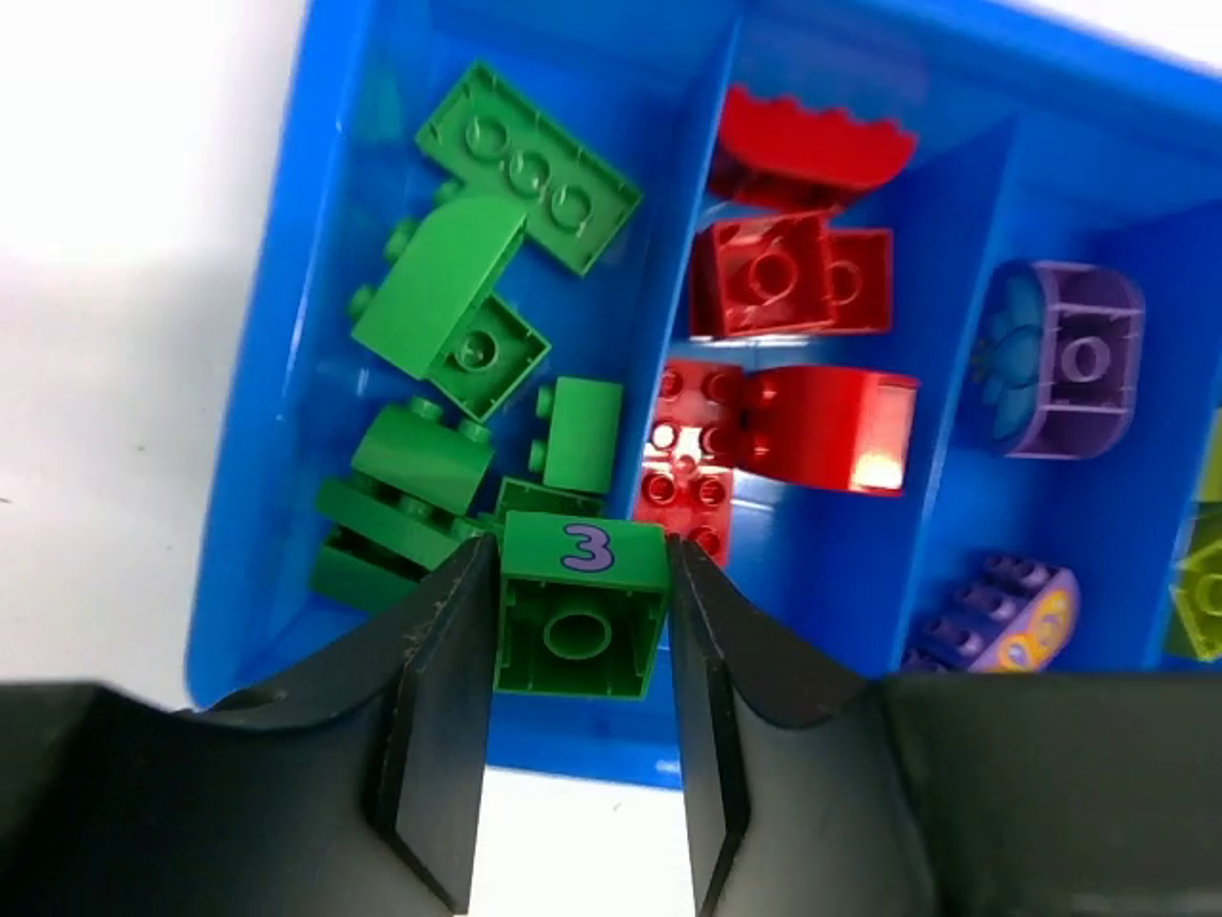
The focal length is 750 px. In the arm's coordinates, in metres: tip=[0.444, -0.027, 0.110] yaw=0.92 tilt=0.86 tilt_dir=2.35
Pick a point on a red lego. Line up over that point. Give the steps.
Red lego: pixel (829, 428)
Going straight down, the gripper lands at: (584, 552)
Gap right in the image ≈ 0.068 m
Gap up in the image ≈ 0.025 m
Image right, in the arm's axes = (cos(yaw), sin(yaw)) = (cos(0.92), sin(0.92)) = (0.606, 0.796)
Image up, in the arm's axes = (-sin(yaw), cos(yaw)) = (-0.796, 0.606)
Move = gap right × image right + gap up × image up = 0.068 × (0.606, 0.796) + 0.025 × (-0.796, 0.606) = (0.021, 0.069) m
Goal = tip + move = (0.444, -0.027) + (0.021, 0.069) = (0.465, 0.042) m
Distance to move = √(0.021² + 0.069²) = 0.072 m
Already lined up (within 0.02 m)? 0.072 ≥ 0.02, so no
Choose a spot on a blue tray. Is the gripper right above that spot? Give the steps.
Blue tray: pixel (1072, 148)
Going straight down, the gripper lands at: (584, 552)
Gap right in the image ≈ 0.146 m
Gap up in the image ≈ 0.105 m
Image right, in the arm's axes = (cos(yaw), sin(yaw)) = (cos(0.92), sin(0.92)) = (0.606, 0.796)
Image up, in the arm's axes = (-sin(yaw), cos(yaw)) = (-0.796, 0.606)
Move = gap right × image right + gap up × image up = 0.146 × (0.606, 0.796) + 0.105 × (-0.796, 0.606) = (0.005, 0.180) m
Goal = tip + move = (0.444, -0.027) + (0.005, 0.180) = (0.449, 0.153) m
Distance to move = √(0.005² + 0.180²) = 0.180 m
Lined up (within 0.02 m)? 0.180 ≥ 0.02, so no
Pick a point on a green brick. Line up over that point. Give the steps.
Green brick: pixel (489, 134)
Going straight down, the gripper lands at: (584, 552)
Gap right in the image ≈ -0.018 m
Gap up in the image ≈ 0.113 m
Image right, in the arm's axes = (cos(yaw), sin(yaw)) = (cos(0.92), sin(0.92)) = (0.606, 0.796)
Image up, in the arm's axes = (-sin(yaw), cos(yaw)) = (-0.796, 0.606)
Move = gap right × image right + gap up × image up = -0.018 × (0.606, 0.796) + 0.113 × (-0.796, 0.606) = (-0.101, 0.054) m
Goal = tip + move = (0.444, -0.027) + (-0.101, 0.054) = (0.343, 0.027) m
Distance to move = √((-0.101)² + 0.054²) = 0.115 m
Already lined up (within 0.02 m)? 0.115 ≥ 0.02, so no
